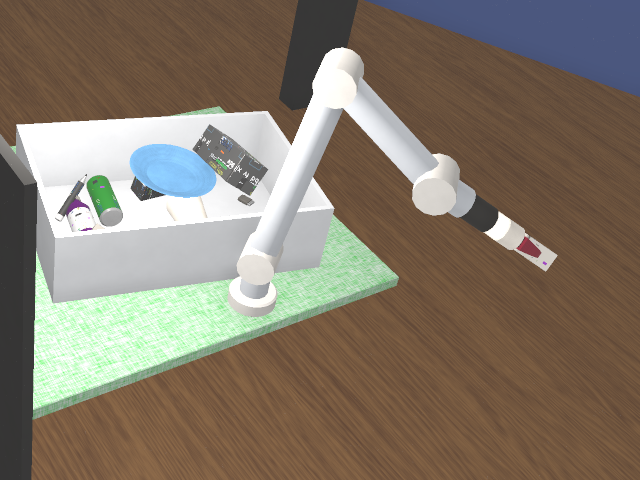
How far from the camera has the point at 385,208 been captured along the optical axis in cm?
395.3

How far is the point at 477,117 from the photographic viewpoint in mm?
4746

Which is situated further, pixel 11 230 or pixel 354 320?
pixel 354 320

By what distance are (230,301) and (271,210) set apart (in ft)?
0.84

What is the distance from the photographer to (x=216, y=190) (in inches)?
90.98

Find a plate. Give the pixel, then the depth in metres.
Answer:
[172, 170], 2.120 metres

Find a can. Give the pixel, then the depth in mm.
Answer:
[104, 200], 2108 mm

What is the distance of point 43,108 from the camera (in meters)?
4.03

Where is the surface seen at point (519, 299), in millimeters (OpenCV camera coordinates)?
(772, 230, 3649)

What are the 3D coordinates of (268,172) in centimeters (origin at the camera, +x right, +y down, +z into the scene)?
(-12.7, -16.7, 233.4)

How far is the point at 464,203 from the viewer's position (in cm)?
170.1

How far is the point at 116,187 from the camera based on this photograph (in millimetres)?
2240

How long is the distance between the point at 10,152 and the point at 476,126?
3510 millimetres

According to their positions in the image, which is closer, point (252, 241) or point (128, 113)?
point (252, 241)

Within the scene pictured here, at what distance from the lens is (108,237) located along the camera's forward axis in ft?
6.08

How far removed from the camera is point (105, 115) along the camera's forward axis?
408.3 cm

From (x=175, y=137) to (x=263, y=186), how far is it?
258 millimetres

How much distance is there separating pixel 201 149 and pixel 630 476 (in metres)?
1.82

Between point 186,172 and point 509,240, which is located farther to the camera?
point 186,172
